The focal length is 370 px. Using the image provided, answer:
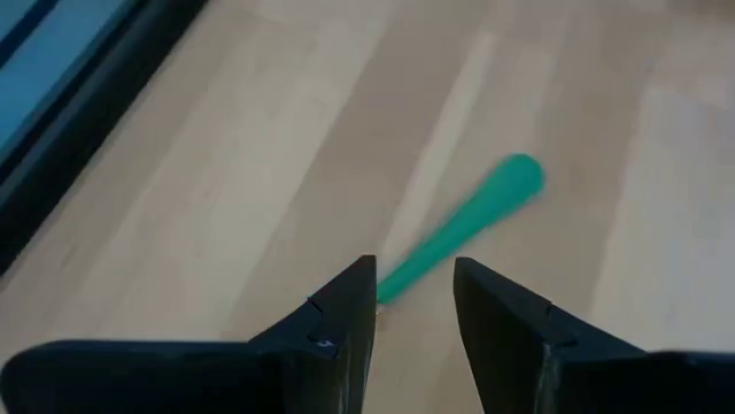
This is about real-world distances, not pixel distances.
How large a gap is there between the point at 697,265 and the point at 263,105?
0.219 metres

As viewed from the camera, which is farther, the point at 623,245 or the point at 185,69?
the point at 185,69

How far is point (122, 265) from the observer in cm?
16.4

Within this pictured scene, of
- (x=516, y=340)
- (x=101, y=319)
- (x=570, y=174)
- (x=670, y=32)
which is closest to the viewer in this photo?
(x=516, y=340)

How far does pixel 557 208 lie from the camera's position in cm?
17.5

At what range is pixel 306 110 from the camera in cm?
18.9

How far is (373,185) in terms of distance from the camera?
177mm

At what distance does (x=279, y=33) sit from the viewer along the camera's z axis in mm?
204

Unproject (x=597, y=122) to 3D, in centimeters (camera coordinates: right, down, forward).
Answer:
(11.7, -4.6, 19.0)

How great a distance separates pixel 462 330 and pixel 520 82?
151 mm

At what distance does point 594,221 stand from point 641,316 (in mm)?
45

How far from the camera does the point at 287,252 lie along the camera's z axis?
167mm

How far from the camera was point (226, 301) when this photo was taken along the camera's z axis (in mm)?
159

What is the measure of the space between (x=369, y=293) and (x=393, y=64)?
0.150 m

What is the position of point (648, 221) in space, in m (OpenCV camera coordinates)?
(0.131, 0.005, 0.174)

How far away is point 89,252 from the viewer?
165mm

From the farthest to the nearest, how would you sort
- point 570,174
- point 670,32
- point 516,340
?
point 670,32 → point 570,174 → point 516,340

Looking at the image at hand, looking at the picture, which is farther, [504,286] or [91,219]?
[91,219]

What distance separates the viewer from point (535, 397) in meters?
0.061

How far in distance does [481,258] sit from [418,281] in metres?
0.031

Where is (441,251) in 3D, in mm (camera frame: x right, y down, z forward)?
(31, 18, 164)

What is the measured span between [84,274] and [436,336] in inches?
6.15
